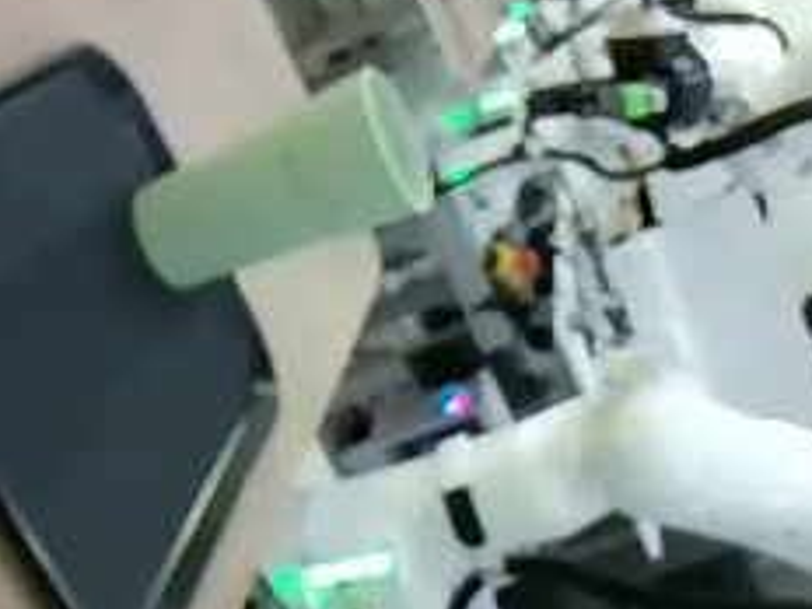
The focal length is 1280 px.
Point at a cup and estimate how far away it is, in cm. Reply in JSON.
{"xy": [341, 166], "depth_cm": 68.4}
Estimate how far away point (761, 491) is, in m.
1.004
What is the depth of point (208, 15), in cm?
99.5
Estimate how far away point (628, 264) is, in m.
2.726
